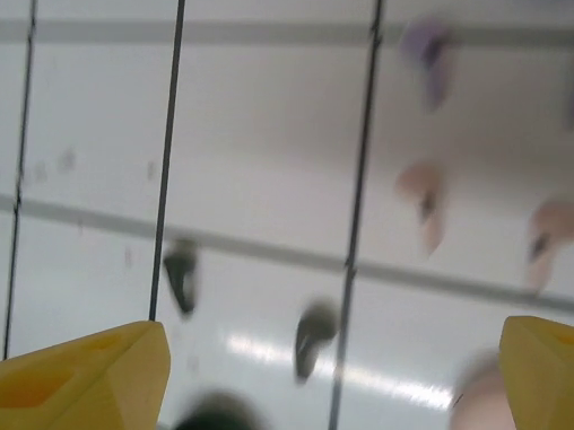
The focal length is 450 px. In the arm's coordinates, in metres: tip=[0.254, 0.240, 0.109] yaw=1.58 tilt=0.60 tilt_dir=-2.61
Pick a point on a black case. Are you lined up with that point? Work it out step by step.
Black case: pixel (216, 427)
Going straight down, the gripper lands at: (407, 270)
Gap right in the picture ≈ -0.093 m
Gap up in the picture ≈ -0.078 m
Picture right, in the arm's axes = (cos(yaw), sin(yaw)) = (cos(1.58), sin(1.58)) = (-0.009, 1.000)
Picture up, in the arm's axes = (-sin(yaw), cos(yaw)) = (-1.000, -0.009)
Move = gap right * picture right + gap up * picture up = -0.093 * (-0.009, 1.000) + (-0.078) * (-1.000, -0.009) = (0.079, -0.092) m
Goal = tip + move = (0.254, 0.240) + (0.079, -0.092) = (0.333, 0.148) m
Length of the move = sqrt(0.079^2 + (-0.092)^2) = 0.121 m
Lined up (within 0.02 m)? 0.121 >= 0.02, so no
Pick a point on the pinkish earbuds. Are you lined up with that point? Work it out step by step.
Pinkish earbuds: pixel (424, 200)
Going straight down, the gripper lands at: (407, 270)
Gap right in the picture ≈ 0.008 m
Gap up in the picture ≈ 0.029 m
Picture right, in the arm's axes = (cos(yaw), sin(yaw)) = (cos(1.58), sin(1.58)) = (-0.009, 1.000)
Picture up, in the arm's axes = (-sin(yaw), cos(yaw)) = (-1.000, -0.009)
Move = gap right * picture right + gap up * picture up = 0.008 * (-0.009, 1.000) + 0.029 * (-1.000, -0.009) = (-0.029, 0.008) m
Goal = tip + move = (0.254, 0.240) + (-0.029, 0.008) = (0.225, 0.248) m
Length of the move = sqrt((-0.029)^2 + 0.008^2) = 0.030 m
Lined up (within 0.02 m)? 0.030 >= 0.02, so no
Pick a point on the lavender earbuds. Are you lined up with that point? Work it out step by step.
Lavender earbuds: pixel (431, 60)
Going straight down, the gripper lands at: (407, 270)
Gap right in the picture ≈ 0.013 m
Gap up in the picture ≈ 0.085 m
Picture right, in the arm's axes = (cos(yaw), sin(yaw)) = (cos(1.58), sin(1.58)) = (-0.009, 1.000)
Picture up, in the arm's axes = (-sin(yaw), cos(yaw)) = (-1.000, -0.009)
Move = gap right * picture right + gap up * picture up = 0.013 * (-0.009, 1.000) + 0.085 * (-1.000, -0.009) = (-0.085, 0.012) m
Goal = tip + move = (0.254, 0.240) + (-0.085, 0.012) = (0.169, 0.252) m
Length of the move = sqrt((-0.085)^2 + 0.012^2) = 0.086 m
Lined up (within 0.02 m)? 0.086 >= 0.02, so no
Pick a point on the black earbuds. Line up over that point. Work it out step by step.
Black earbuds: pixel (179, 275)
Going straight down, the gripper lands at: (407, 270)
Gap right in the picture ≈ -0.109 m
Gap up in the picture ≈ -0.006 m
Picture right, in the arm's axes = (cos(yaw), sin(yaw)) = (cos(1.58), sin(1.58)) = (-0.009, 1.000)
Picture up, in the arm's axes = (-sin(yaw), cos(yaw)) = (-1.000, -0.009)
Move = gap right * picture right + gap up * picture up = -0.109 * (-0.009, 1.000) + (-0.006) * (-1.000, -0.009) = (0.007, -0.109) m
Goal = tip + move = (0.254, 0.240) + (0.007, -0.109) = (0.261, 0.131) m
Length of the move = sqrt(0.007^2 + (-0.109)^2) = 0.109 m
Already lined up (within 0.02 m)? 0.109 >= 0.02, so no
